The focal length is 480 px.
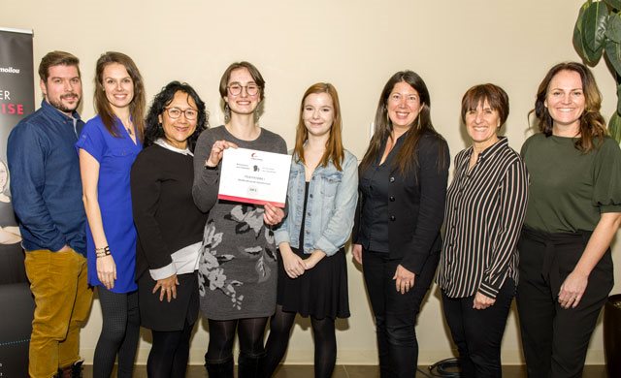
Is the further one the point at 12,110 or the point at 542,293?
the point at 12,110

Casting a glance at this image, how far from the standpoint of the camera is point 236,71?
2.30 m

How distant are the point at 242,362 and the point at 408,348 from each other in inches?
32.4

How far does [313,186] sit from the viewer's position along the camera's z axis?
7.70ft

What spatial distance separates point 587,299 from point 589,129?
0.78 meters

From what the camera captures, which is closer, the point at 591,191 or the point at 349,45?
the point at 591,191

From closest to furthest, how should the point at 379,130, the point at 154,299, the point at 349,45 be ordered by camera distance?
the point at 154,299
the point at 379,130
the point at 349,45

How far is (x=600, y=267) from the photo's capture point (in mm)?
2211

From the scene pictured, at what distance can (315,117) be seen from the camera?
7.69 feet

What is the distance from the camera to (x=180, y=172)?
221 centimetres

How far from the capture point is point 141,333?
130 inches

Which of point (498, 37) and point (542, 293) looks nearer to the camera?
point (542, 293)

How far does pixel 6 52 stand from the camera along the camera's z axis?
2.82 meters

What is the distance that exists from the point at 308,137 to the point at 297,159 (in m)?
0.16

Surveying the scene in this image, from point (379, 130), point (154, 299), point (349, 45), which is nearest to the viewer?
point (154, 299)

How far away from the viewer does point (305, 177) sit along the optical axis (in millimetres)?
2381

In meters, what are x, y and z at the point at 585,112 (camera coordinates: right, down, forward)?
(1.28, -0.35, 2.23)

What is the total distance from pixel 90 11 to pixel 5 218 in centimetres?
142

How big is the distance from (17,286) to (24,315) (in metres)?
0.18

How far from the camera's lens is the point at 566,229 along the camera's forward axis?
7.28 feet

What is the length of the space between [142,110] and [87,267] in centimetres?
85

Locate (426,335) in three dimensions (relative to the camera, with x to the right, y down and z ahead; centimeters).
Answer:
(84, 107, 348)

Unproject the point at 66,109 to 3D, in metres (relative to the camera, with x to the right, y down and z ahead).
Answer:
(-1.27, -0.42, 2.49)
